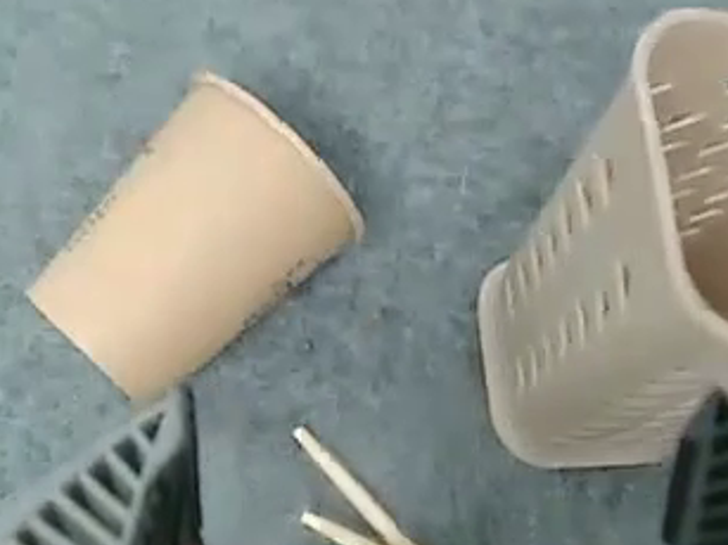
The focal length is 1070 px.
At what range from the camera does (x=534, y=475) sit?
1.112ft

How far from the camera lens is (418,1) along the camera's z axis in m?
0.406

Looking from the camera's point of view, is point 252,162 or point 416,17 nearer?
point 252,162

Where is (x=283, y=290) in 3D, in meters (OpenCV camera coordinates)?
(-0.025, 0.006, 0.333)

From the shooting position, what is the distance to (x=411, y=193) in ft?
1.247

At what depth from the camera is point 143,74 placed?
381mm

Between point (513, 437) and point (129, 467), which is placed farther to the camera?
point (513, 437)

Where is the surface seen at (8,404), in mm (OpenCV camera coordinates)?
(-111, 41, 329)

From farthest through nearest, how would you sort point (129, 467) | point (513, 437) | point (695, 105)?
point (513, 437) → point (695, 105) → point (129, 467)

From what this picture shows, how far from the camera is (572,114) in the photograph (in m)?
0.396

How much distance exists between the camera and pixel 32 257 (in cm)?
34.7

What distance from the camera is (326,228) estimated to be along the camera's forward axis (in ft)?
1.045

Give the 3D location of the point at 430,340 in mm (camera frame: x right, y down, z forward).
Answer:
(22, 22, 348)

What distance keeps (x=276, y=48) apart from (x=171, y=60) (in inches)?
1.52

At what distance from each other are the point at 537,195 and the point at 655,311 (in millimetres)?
163

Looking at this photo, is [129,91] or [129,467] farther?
[129,91]

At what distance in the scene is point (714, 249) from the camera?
1.091 ft

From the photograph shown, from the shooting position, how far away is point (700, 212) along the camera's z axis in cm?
32.2

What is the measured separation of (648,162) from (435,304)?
13.8cm

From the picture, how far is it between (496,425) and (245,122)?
0.404 feet

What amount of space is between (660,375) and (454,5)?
210 millimetres

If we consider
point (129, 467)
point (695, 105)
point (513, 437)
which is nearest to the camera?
point (129, 467)

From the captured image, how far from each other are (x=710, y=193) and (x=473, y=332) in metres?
0.087
